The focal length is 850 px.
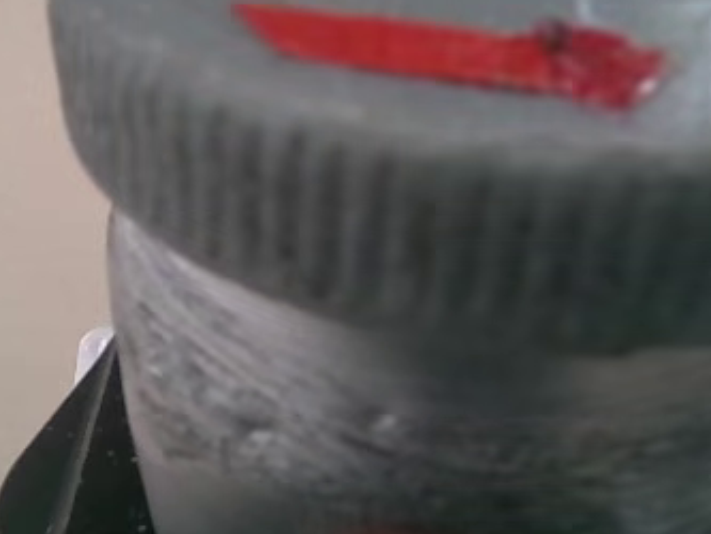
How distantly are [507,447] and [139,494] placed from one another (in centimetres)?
2.8

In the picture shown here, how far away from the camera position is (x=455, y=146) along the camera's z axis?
0.048 metres

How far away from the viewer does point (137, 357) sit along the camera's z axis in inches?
2.35

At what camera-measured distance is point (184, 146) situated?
2.08 inches

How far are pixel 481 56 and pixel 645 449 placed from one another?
0.095 ft

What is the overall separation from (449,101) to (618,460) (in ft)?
0.090

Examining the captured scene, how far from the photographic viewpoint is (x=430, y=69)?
53 millimetres

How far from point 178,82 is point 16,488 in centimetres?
3.5

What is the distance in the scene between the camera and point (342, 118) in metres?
0.049

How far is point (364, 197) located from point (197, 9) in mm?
18

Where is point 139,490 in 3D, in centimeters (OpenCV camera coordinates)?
(-1.7, 1.7, 6.5)

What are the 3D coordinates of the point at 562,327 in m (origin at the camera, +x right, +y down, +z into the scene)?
(0.013, 0.004, 0.053)

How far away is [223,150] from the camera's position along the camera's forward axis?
0.052 meters

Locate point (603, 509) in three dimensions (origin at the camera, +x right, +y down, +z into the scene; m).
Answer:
(0.017, 0.017, 0.059)

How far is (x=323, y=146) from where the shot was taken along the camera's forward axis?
0.049 m

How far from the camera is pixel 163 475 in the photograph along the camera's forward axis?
60 mm

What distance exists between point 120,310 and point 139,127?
15mm

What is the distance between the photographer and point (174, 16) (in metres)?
0.055
